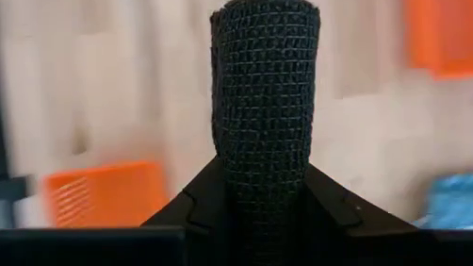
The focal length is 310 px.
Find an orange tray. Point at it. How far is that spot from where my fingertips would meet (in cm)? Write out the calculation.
Where the fingertips would meet: pixel (252, 166), depth ≈ 10.9 cm
Orange tray: pixel (107, 196), depth ≈ 33.5 cm
Forward = object depth - fingertip depth = 33.5 - 10.9 = 22.6 cm
Right of the fingertips ≈ -13.8 cm
Down from the fingertips ≈ 7.3 cm
Distance = √(forward² + right² + down²) = √(22.6² + (-13.8)² + 7.3²) = 27.5 cm
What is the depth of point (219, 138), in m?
0.08
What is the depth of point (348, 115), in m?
0.32
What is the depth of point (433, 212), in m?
0.30
